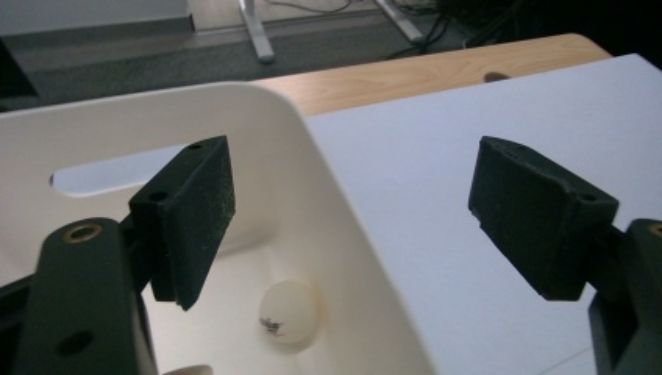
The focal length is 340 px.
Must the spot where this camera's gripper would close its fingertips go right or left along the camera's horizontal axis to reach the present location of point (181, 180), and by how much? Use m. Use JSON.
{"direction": "left", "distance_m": 0.040}

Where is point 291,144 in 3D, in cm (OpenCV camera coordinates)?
(-2.2, -2.4, 18.5)

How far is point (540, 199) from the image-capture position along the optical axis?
0.081 m

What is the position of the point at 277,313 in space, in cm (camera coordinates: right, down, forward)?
(-3.9, 9.1, 24.6)

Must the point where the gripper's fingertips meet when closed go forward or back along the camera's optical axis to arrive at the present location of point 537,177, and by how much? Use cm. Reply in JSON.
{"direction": "back", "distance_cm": 2.5}

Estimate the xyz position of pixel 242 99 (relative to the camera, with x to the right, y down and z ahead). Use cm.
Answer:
(-4.7, -4.7, 18.1)

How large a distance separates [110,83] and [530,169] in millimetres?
1632

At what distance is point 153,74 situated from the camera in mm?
1412

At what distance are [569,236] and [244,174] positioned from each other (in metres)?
0.186

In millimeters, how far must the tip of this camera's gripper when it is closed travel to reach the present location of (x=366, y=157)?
250

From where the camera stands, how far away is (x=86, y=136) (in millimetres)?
168

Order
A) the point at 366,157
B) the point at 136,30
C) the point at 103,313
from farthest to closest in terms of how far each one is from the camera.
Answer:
1. the point at 136,30
2. the point at 366,157
3. the point at 103,313

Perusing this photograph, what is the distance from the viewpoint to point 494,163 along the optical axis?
3.85 inches

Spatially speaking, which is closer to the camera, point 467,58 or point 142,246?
point 142,246

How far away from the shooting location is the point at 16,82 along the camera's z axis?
0.973 m

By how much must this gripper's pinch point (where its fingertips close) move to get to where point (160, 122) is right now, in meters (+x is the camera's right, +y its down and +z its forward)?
(-0.095, -0.030, 0.070)

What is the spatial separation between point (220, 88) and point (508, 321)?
27.0 cm

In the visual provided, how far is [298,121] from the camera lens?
16.6 centimetres

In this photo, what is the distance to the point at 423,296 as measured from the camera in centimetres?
27.1

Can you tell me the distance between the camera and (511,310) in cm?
27.4

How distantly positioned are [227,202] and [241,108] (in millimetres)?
96

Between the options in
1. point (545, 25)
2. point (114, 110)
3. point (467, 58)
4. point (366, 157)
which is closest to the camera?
point (114, 110)

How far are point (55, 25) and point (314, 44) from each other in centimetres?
112.8

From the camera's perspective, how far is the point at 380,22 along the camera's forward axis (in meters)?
1.872

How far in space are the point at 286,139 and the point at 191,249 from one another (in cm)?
11.5

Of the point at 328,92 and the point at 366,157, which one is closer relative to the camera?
the point at 366,157

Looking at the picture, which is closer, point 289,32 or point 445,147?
point 445,147
